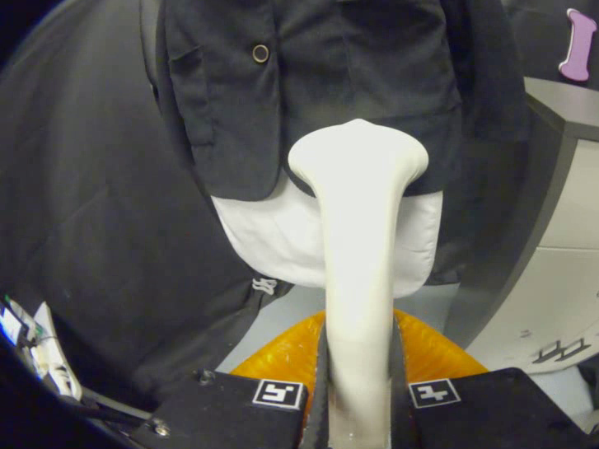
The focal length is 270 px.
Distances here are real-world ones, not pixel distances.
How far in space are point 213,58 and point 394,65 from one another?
0.217 m

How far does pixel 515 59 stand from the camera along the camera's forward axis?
145 millimetres

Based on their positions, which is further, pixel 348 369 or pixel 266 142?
pixel 266 142

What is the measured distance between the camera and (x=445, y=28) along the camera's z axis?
0.512 ft

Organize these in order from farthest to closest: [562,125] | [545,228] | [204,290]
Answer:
[204,290] → [545,228] → [562,125]

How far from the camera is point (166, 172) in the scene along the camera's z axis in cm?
91.0

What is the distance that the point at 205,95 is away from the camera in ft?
0.946

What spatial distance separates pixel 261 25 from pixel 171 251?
1061mm

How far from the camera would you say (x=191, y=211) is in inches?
42.58

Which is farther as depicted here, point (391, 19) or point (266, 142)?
point (266, 142)

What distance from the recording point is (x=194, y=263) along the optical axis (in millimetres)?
1179

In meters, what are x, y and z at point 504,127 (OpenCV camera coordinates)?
(0.214, -0.120, 0.202)

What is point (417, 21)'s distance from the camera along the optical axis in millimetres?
159

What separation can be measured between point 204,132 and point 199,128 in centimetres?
1.2

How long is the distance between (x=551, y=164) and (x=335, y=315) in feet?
0.815

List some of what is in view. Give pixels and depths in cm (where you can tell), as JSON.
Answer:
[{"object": "dark jacket", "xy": [339, 47], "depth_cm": 20.7}, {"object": "white garment steamer", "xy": [357, 236]}]

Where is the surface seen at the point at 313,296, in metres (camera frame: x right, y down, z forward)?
(0.062, 0.458, 1.421)

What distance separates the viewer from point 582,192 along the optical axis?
0.147 meters
